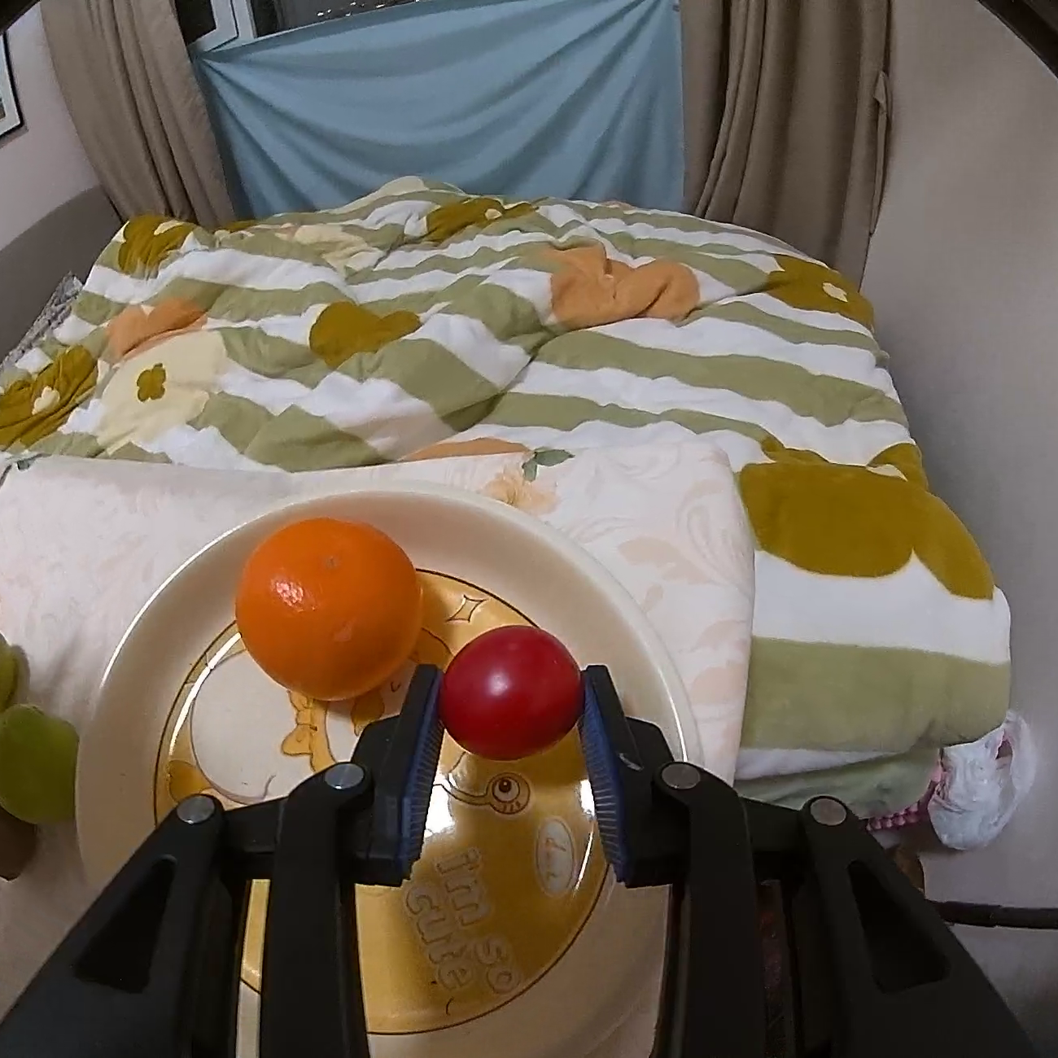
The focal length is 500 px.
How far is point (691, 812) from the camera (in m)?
0.065
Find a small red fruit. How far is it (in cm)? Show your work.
Position in the image: (509, 696)
Edge pixels: (440, 693), (581, 693)
Span in the image = 581 - 440 = 141 px
Actual span ~ 3.1 cm
Distance = focal length * actual span / span in the image = 500 * 3.1 / 141 = 11.0 cm
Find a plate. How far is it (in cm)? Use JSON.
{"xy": [509, 924], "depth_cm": 11.3}
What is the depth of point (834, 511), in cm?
30.3
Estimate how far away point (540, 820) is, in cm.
13.1
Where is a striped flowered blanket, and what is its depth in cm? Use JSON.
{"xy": [301, 354], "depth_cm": 58.3}
